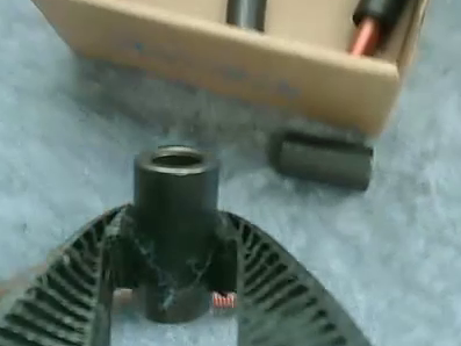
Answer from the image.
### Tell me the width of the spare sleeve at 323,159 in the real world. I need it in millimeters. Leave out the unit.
18

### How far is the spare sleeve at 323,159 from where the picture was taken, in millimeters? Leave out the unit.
201

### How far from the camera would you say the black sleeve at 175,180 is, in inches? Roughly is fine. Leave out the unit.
4

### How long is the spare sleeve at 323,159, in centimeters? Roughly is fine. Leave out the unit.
4

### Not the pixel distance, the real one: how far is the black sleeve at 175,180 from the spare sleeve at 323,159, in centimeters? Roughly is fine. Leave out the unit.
11

